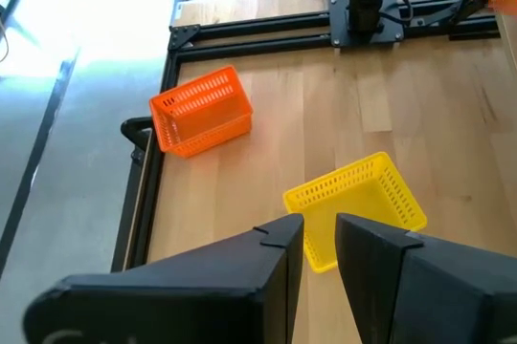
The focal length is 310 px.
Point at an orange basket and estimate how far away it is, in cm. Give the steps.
Location: (200, 111)
Endpoints: (187, 83), (213, 145)
Apparent size = √((213 − 187)² + (145 − 83)²) = 67 px
Actual size ≈ 11.6 cm
Depth = focal length × actual size / apparent size = 310 × 11.6 / 67 = 53.7 cm
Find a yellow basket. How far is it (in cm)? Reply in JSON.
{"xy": [362, 190], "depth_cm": 46.2}
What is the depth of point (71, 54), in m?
1.901
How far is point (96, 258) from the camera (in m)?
1.319
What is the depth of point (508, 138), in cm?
46.7
